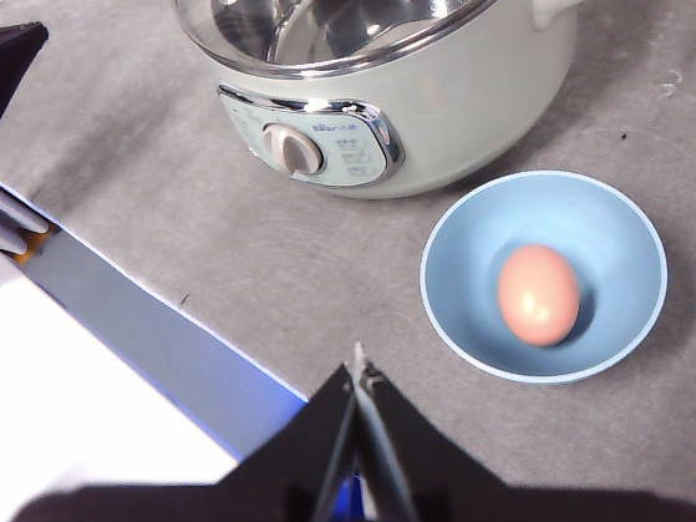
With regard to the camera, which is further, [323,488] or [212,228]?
[212,228]

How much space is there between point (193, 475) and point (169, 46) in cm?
41.9

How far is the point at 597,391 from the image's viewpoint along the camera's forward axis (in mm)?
304

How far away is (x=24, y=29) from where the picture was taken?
1.246ft

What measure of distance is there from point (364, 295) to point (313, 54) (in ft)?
0.635

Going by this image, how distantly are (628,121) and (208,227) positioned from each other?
0.313 meters

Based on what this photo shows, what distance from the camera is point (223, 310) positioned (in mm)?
408

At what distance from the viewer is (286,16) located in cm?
41.5

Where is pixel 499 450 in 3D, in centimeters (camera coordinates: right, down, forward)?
(8.4, 10.4, 30.7)

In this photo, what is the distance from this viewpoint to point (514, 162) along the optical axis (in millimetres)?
386

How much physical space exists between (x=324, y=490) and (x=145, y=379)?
0.359 meters

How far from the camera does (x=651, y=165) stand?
35.4 cm

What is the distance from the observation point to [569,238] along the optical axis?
12.91 inches

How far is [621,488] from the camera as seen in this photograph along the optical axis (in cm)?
28.0

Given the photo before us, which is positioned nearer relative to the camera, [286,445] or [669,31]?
[286,445]

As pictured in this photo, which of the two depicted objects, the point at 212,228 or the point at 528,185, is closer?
the point at 528,185

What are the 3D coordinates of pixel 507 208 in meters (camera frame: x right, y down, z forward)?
(0.094, -0.031, 0.328)

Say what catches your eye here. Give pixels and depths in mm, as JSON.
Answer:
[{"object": "brown egg", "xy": [538, 294], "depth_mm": 300}]
